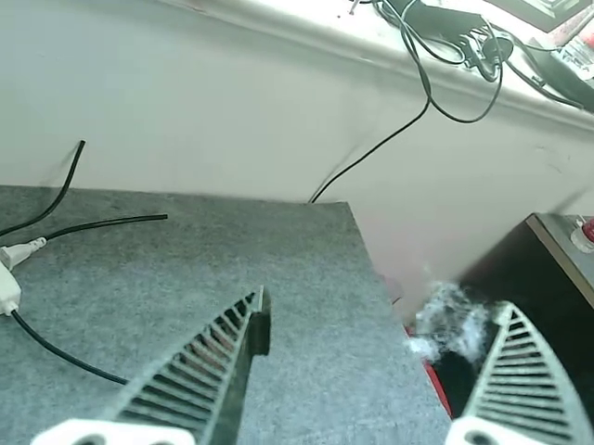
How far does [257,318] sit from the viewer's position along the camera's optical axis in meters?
0.116

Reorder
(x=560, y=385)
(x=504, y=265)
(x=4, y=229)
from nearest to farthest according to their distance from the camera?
(x=560, y=385) < (x=4, y=229) < (x=504, y=265)

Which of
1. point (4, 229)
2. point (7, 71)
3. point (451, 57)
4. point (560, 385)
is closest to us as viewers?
point (560, 385)

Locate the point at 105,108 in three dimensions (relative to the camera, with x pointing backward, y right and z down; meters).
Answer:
(-0.394, -0.189, -0.108)

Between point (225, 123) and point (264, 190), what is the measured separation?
126mm

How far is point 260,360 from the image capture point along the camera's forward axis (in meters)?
0.421

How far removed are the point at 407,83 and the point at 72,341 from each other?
1.411 feet

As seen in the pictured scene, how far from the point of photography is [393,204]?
68.1cm

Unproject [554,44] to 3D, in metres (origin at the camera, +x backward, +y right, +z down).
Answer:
(-0.660, 0.389, -0.282)

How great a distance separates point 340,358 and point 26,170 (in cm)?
37.8

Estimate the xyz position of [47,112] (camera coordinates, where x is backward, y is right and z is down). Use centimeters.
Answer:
(-37.8, -23.4, -10.0)

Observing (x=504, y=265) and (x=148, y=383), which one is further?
(x=504, y=265)

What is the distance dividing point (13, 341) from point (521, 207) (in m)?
0.836

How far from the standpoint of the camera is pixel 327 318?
0.488m

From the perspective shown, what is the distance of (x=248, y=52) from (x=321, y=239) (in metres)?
0.263

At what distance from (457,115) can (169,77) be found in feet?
1.174

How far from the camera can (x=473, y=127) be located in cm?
58.7

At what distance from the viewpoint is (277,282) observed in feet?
1.610

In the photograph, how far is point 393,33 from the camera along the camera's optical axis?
42.6 centimetres

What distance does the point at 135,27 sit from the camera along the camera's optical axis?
342mm

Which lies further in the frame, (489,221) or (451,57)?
(489,221)

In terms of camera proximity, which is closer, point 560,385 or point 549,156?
point 560,385

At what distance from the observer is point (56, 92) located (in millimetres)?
365
